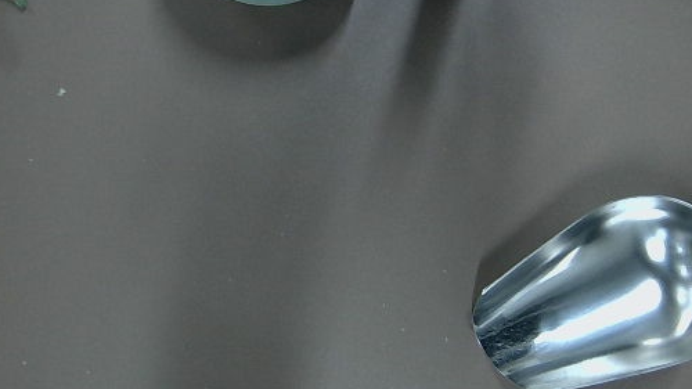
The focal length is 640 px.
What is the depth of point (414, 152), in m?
0.412
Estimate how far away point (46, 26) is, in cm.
42.8
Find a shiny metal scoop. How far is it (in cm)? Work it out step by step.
Pixel: (634, 291)
Edge pixels: (600, 208), (642, 373)
Apparent size = √((642 − 600)² + (373 − 208)²) = 170 px
Physical size ≈ 10.0 cm
Distance = focal length × physical size / apparent size = 640 × 10.0 / 170 = 37.6 cm
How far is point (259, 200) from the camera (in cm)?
41.1
